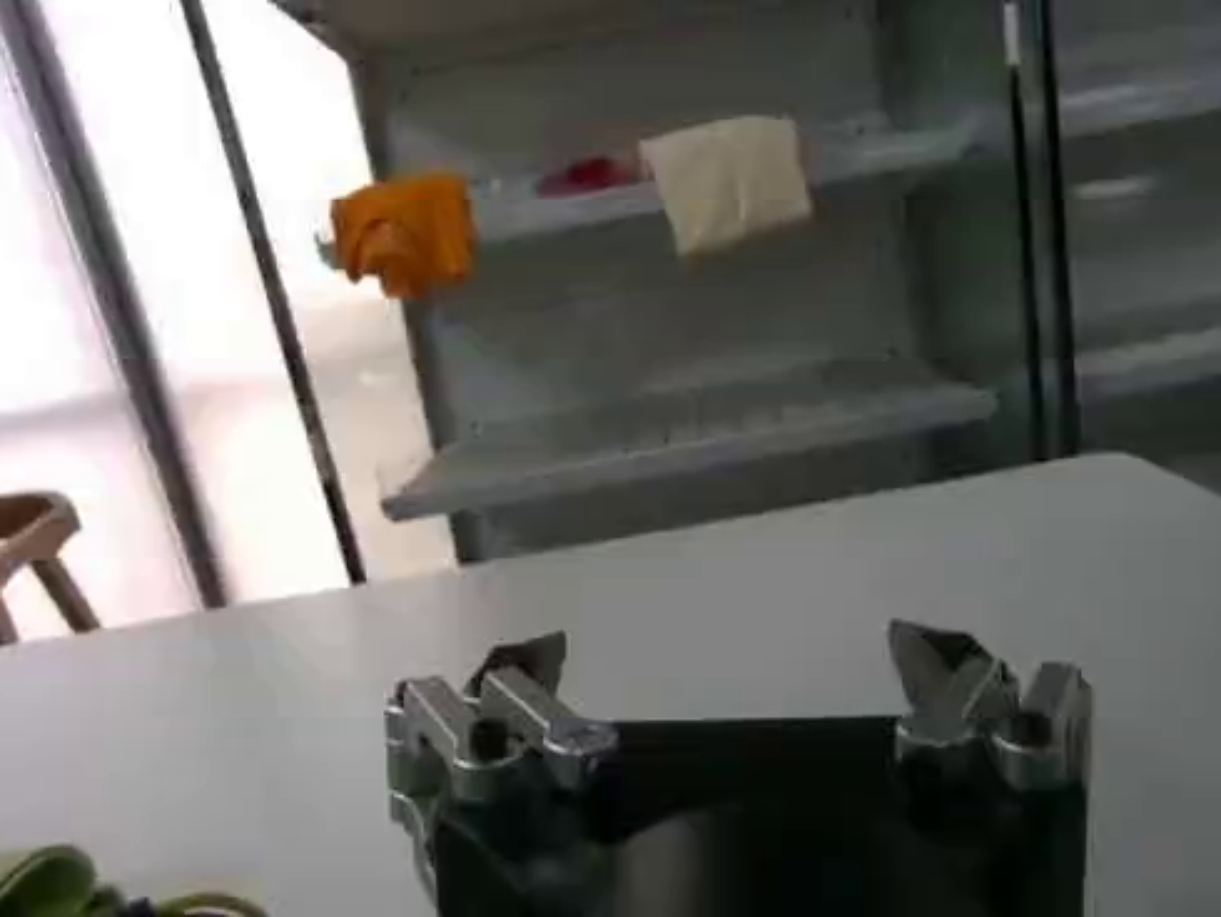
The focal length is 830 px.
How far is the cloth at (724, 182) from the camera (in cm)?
111.5
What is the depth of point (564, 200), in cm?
113.6
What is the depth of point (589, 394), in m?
1.553
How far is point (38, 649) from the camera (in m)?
0.649
